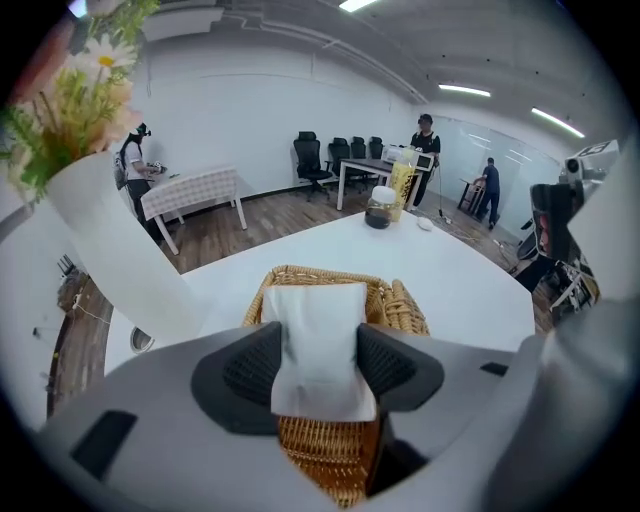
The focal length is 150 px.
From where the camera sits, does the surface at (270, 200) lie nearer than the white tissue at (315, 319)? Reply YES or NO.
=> NO
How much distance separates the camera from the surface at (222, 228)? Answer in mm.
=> ~1764 mm
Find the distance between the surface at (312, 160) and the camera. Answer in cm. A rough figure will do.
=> ~242 cm
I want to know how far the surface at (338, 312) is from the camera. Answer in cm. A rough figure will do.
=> ~10 cm
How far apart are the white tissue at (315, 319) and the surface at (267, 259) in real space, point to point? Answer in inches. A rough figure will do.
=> ~9 in
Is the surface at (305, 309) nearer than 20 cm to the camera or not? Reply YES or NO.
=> YES
